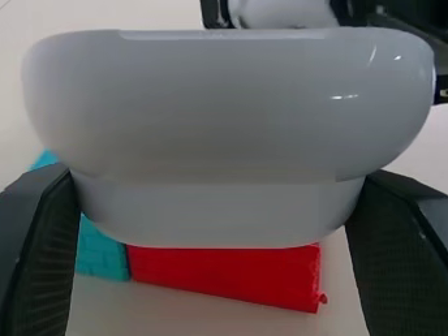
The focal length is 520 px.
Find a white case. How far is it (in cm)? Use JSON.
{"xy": [227, 137], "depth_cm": 7.1}
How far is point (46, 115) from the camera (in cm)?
7.2
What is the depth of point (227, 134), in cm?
7.1
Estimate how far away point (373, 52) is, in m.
0.07
